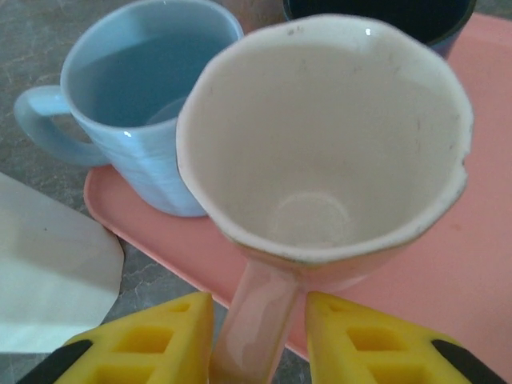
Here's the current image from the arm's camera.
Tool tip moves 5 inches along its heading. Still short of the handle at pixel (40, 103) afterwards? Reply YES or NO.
NO

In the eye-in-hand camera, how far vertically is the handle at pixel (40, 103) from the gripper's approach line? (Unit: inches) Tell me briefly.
Nudge it 1.7 inches up.

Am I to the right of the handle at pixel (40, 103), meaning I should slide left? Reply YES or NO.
YES

